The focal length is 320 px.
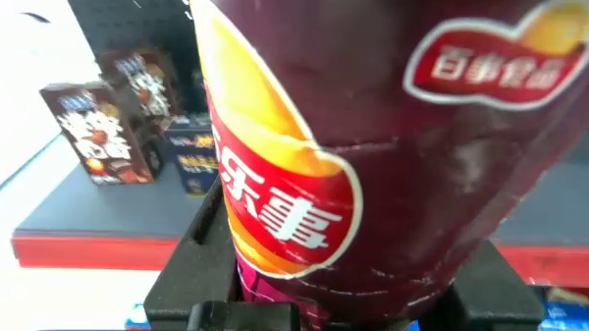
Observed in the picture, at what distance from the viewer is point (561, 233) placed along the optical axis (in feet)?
1.081

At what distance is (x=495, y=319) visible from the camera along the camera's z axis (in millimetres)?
68

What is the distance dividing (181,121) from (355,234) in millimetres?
360

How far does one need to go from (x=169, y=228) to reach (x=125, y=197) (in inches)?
3.84

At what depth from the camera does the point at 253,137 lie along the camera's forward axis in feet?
0.160

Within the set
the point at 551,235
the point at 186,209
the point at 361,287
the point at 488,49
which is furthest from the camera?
the point at 186,209

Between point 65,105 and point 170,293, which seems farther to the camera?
point 65,105

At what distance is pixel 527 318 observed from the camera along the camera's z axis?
0.224 feet

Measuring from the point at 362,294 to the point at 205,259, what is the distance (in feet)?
0.129

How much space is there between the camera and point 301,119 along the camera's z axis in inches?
1.72

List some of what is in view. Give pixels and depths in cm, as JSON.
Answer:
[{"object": "dark red chips can", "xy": [376, 133], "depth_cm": 4.3}]

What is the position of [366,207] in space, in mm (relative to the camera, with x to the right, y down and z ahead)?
(11, 7, 51)

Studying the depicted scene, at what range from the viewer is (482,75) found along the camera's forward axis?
1.47 inches

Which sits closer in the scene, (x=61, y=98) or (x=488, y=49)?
(x=488, y=49)

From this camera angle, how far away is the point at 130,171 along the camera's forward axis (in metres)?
0.448

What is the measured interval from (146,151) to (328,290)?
433mm

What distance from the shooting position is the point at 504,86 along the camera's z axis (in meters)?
0.038

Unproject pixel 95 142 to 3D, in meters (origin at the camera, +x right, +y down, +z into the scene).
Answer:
(-0.262, -0.030, 0.422)
